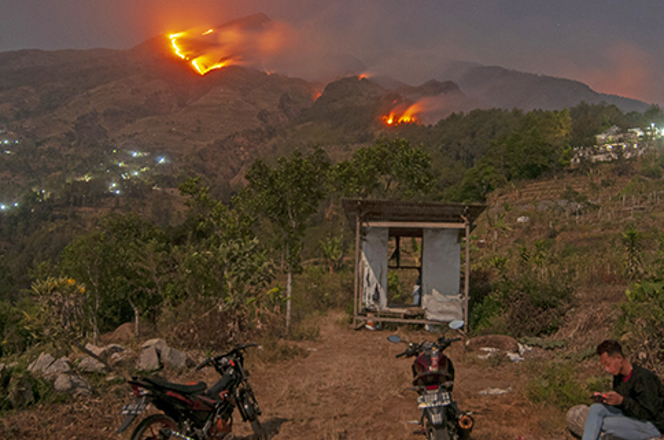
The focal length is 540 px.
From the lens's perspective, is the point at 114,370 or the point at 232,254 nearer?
the point at 114,370

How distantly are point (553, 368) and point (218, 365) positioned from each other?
17.5ft

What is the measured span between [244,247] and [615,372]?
875cm

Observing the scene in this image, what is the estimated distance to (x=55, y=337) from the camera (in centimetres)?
1227

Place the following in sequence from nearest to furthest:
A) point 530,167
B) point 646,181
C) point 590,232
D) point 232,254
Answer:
point 232,254, point 590,232, point 646,181, point 530,167

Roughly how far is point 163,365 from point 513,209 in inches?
1751

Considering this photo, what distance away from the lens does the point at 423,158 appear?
30.8 m

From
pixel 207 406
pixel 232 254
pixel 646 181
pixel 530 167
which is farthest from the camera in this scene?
pixel 530 167

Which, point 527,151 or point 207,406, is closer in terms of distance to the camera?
point 207,406

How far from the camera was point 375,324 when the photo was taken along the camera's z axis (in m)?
14.7

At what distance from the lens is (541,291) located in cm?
1247

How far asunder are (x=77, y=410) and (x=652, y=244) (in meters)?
27.3

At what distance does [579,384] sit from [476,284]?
8.78 meters

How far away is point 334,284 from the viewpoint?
20.2 metres

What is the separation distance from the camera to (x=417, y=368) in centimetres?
599

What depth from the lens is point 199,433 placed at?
5.51m

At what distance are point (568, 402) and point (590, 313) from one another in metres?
4.67

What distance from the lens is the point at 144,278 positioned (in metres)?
28.3

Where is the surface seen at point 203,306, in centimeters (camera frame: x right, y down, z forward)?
(-295, 199, 1251)

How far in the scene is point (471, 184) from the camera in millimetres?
74265

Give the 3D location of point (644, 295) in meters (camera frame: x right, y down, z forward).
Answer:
(3.61, 0.87, 6.20)

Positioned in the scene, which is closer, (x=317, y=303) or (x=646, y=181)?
(x=317, y=303)

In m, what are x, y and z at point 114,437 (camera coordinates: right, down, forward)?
(-2.50, 2.52, 6.29)
